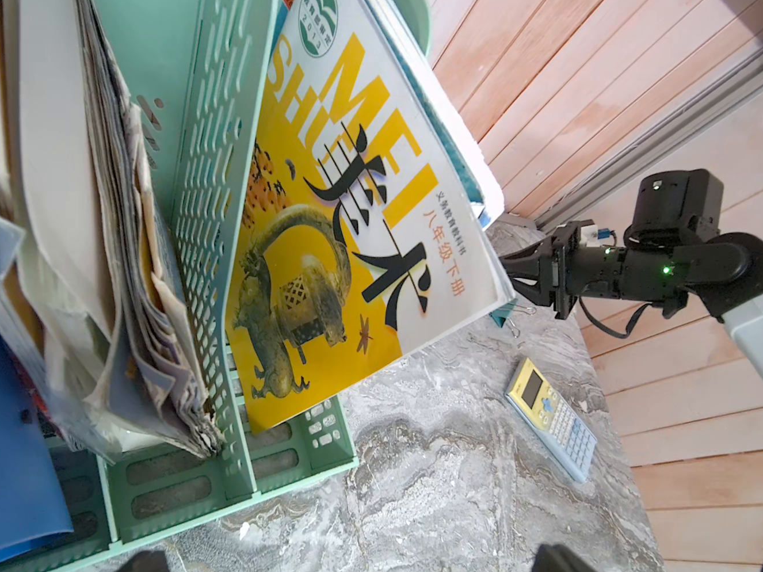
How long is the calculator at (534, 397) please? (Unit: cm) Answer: Roughly 16.4 centimetres
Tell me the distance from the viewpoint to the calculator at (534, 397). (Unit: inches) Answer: Roughly 21.1 inches
